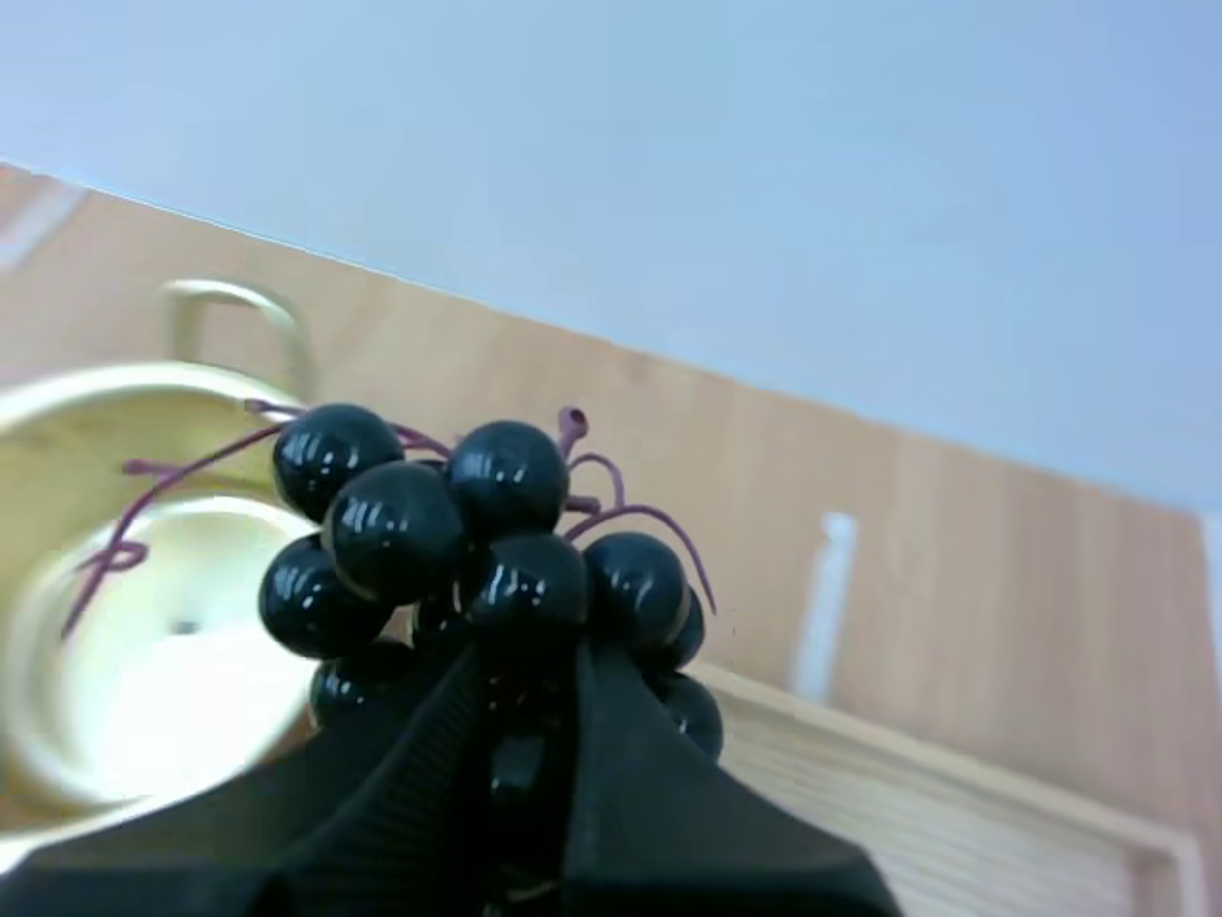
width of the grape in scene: 19 mm.
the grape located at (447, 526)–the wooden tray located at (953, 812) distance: 229 mm.
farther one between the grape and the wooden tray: The wooden tray.
